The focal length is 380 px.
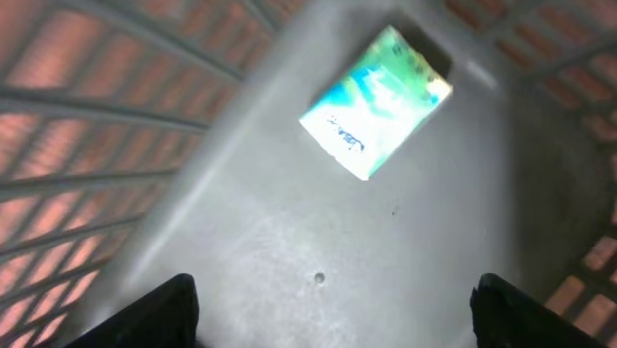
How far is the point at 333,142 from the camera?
0.22 metres

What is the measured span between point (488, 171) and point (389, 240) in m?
0.08

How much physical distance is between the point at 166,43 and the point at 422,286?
205 mm

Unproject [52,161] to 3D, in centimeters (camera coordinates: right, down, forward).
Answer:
(-9.3, -0.5, 14.2)

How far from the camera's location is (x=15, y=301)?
7.60 inches

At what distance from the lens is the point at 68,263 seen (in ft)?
0.69

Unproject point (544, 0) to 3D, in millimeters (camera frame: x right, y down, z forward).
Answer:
(104, -76, 157)

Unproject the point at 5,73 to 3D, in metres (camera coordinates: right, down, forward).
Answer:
(-0.079, -0.026, 0.103)

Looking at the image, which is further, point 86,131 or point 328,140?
point 328,140

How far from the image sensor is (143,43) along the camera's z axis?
0.14 m

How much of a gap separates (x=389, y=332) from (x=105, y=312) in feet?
0.64

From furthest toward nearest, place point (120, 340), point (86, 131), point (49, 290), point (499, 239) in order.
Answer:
1. point (499, 239)
2. point (49, 290)
3. point (86, 131)
4. point (120, 340)

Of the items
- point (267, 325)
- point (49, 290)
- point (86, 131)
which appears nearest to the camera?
point (86, 131)

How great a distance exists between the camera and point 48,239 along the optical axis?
0.585 ft

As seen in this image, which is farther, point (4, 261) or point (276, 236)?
point (276, 236)

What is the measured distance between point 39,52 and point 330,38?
0.17 metres

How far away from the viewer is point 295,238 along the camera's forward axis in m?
0.25

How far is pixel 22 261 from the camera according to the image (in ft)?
0.57

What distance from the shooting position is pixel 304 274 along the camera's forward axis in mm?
254

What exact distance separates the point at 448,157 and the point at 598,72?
0.09m

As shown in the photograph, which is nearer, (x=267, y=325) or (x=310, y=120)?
(x=310, y=120)

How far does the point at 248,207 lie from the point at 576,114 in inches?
8.15

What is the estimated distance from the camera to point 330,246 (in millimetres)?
251
